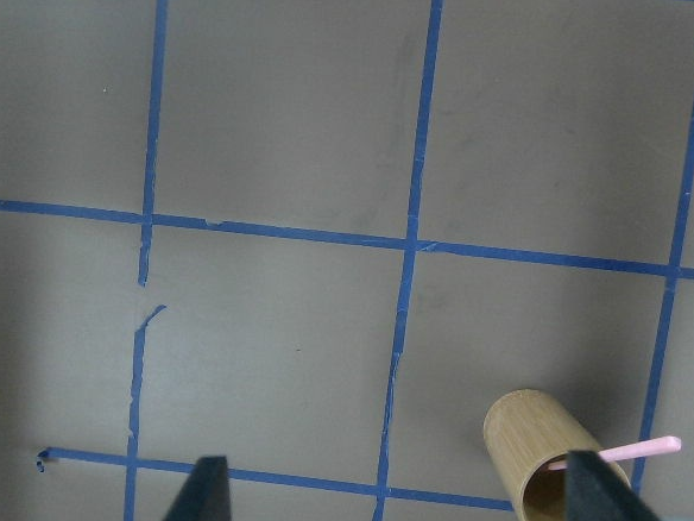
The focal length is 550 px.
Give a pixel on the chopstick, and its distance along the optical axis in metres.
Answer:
[635, 449], 0.325 metres

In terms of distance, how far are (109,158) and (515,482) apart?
44.0 cm

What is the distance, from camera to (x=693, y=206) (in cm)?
48.4

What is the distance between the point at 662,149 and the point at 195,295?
0.440m

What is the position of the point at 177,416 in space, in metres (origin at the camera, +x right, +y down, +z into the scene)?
(-0.163, 0.151, 0.533)

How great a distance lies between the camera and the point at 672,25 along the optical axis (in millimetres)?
469

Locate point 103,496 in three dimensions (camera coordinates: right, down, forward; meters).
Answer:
(-0.241, 0.234, 0.547)

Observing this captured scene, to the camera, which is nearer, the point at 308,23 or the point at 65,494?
the point at 308,23

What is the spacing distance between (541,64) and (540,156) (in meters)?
0.078

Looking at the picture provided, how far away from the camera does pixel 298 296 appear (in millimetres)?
514

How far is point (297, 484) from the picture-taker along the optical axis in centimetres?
53.3

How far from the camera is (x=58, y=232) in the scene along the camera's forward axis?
0.521 metres

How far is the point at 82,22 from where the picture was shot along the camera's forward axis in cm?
49.9

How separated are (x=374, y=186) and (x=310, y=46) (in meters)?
0.134

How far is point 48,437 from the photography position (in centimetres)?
54.4

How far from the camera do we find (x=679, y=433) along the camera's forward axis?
0.506 meters

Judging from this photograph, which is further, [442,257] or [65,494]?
[65,494]

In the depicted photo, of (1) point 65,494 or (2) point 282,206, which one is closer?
(2) point 282,206
